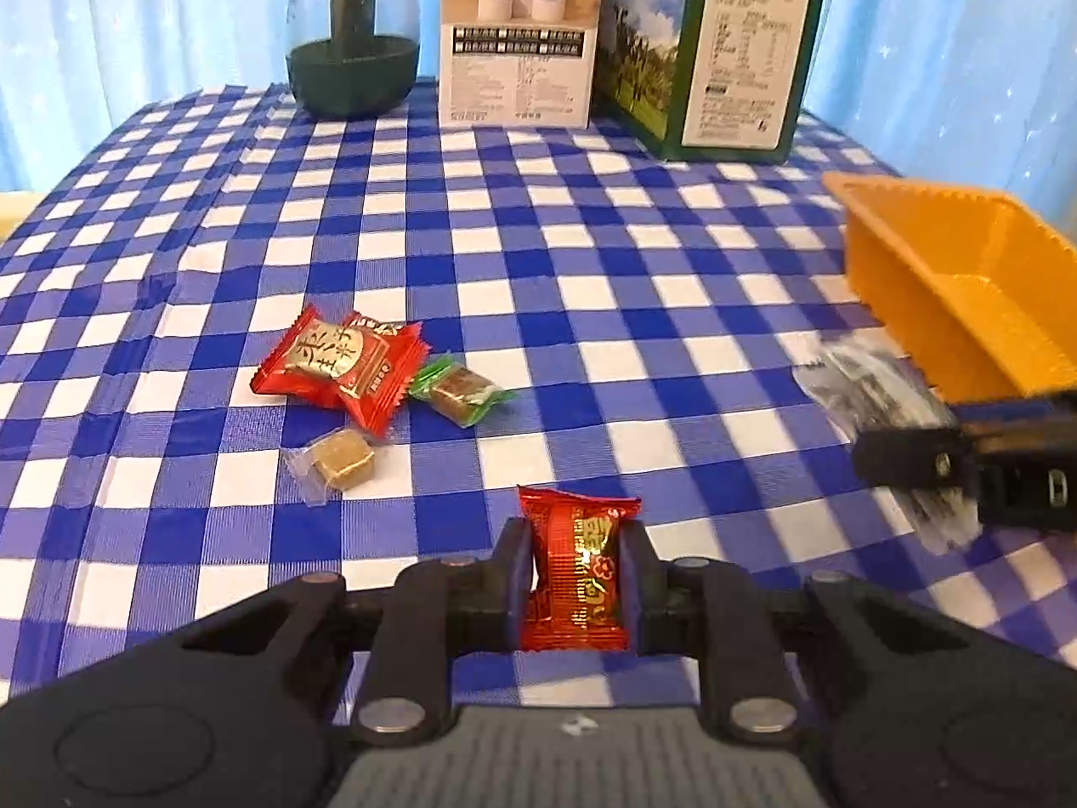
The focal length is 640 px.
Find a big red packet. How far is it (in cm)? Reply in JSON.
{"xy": [337, 365], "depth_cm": 24.8}
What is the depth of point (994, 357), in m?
0.244
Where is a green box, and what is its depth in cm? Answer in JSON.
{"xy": [723, 42], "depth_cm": 43.2}
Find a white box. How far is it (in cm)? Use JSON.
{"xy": [519, 20], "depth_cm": 46.3}
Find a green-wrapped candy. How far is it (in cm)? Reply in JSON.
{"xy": [460, 392], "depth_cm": 26.2}
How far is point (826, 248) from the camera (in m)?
0.416
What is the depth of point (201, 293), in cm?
31.0
